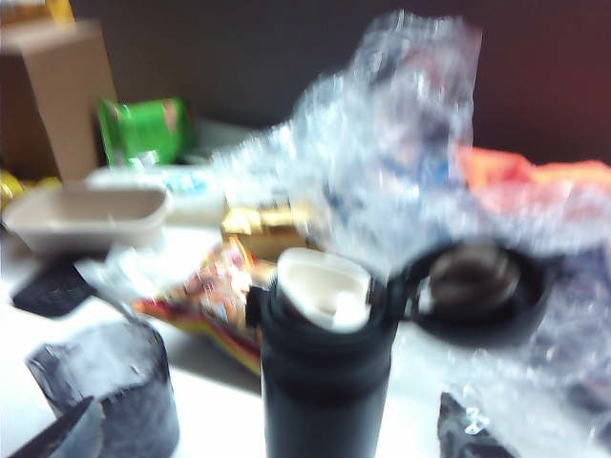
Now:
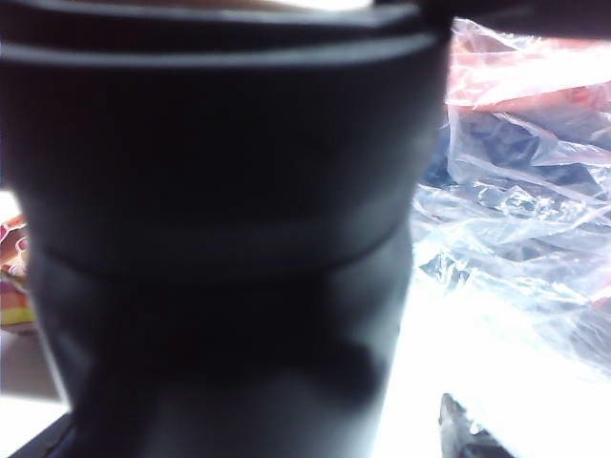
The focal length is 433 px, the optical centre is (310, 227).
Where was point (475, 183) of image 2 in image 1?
hidden
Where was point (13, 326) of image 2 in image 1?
[194, 332]
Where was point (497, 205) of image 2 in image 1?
hidden
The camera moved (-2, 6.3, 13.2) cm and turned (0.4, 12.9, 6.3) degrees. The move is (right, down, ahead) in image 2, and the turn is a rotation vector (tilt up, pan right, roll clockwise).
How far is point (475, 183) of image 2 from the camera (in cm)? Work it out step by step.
Same point in image 1: hidden, so can't triangulate
Depth by eye ≈ 26.7 cm
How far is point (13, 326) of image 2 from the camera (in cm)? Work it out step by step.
Same point in image 1: (194, 332)
Lens distortion: small
With the camera's turn undone = (194, 332) rotated by (-0.4, -12.9, -6.3) degrees = (95, 364)
Parallax in x = 95 − 13 = 82 px
Pixels from centre = 95 − 310 = -215 px
Depth = (focal length × move right − pixels from centre × move ahead) / parallax = (433 × (-2) − (-215) × 13.2) / 82 = (-866 − (-2838)) / 82 = 1972 / 82 = 24.0 cm
